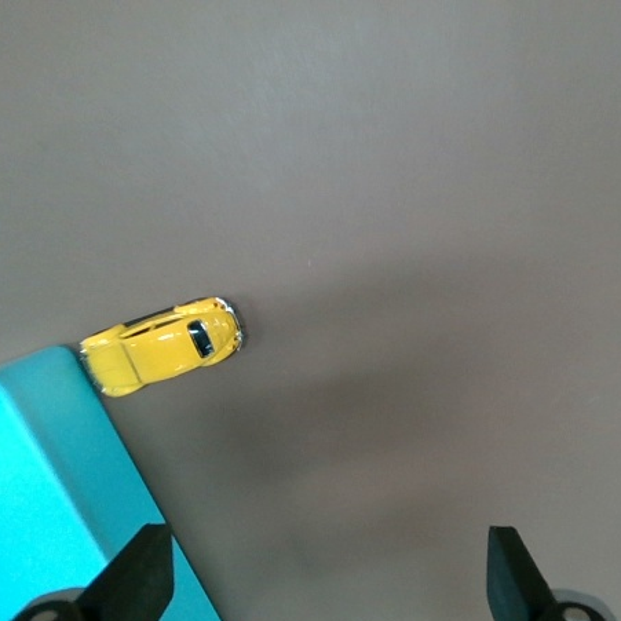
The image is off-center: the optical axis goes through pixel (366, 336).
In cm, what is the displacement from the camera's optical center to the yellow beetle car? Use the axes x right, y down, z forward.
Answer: (-12.0, 0.0, 36.2)
